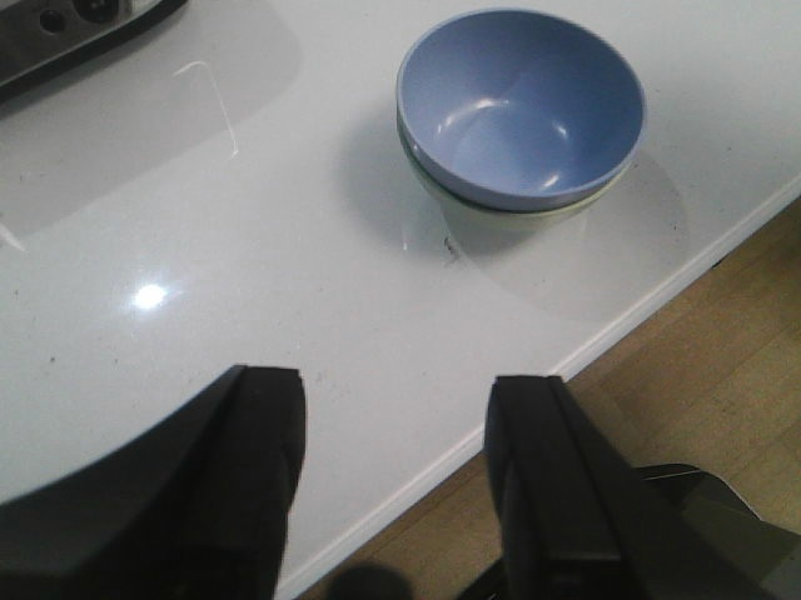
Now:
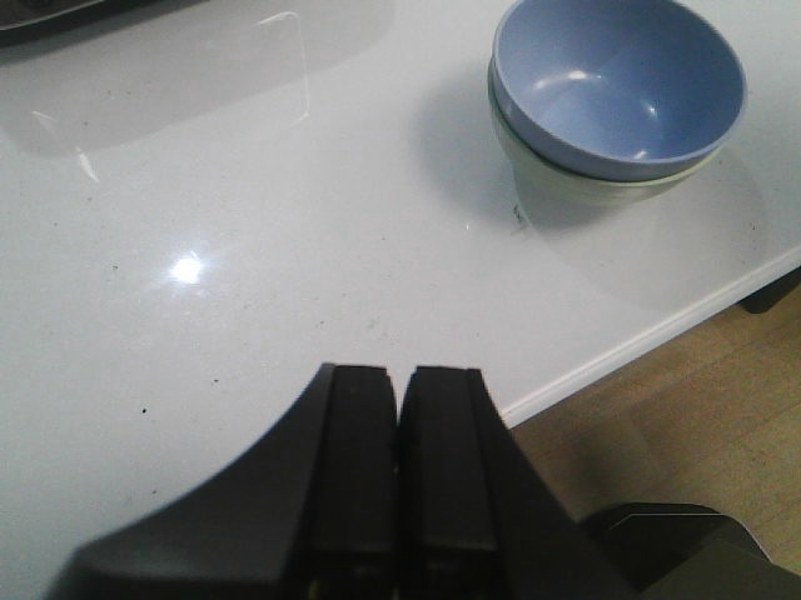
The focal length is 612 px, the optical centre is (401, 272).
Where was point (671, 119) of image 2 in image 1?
[580, 138]
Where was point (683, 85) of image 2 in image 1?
[589, 100]
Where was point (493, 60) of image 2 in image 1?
[398, 106]
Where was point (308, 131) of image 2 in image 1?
[231, 189]
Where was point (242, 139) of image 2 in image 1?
[165, 207]
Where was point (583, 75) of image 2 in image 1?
[491, 103]
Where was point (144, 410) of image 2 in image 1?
hidden
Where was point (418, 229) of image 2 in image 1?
[354, 275]
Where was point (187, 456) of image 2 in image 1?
hidden
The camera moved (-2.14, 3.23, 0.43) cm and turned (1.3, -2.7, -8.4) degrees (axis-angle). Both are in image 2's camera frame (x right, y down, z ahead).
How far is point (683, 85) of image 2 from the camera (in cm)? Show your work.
Match in image 1: (589, 100)
Lens distortion: small
Corrected for the turn = (589, 100) rotated by (-1.3, 2.7, 8.4) degrees = (642, 144)
Shift in y = 144 − 85 = 59 px
Pixels from centre = 144 − 272 = -128 px
Depth = (focal length × move down − pixels from centre × move ahead) / shift = (612 × 3.23 − (-128) × 0.43) / 59 = (1976.76 − (-55.04)) / 59 = 2031.8 / 59 = 34.4 cm
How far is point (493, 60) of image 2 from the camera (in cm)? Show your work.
Match in image 1: (398, 106)
Lens distortion: small
Corrected for the turn = (398, 106) rotated by (-1.3, 2.7, 8.4) degrees = (450, 124)
Shift in y = 124 − 60 = 64 px
Pixels from centre = 124 − 272 = -148 px
Depth = (focal length × move down − pixels from centre × move ahead) / shift = (612 × 3.23 − (-148) × 0.43) / 64 = (1976.76 − (-63.64)) / 64 = 2040.4 / 64 = 31.9 cm
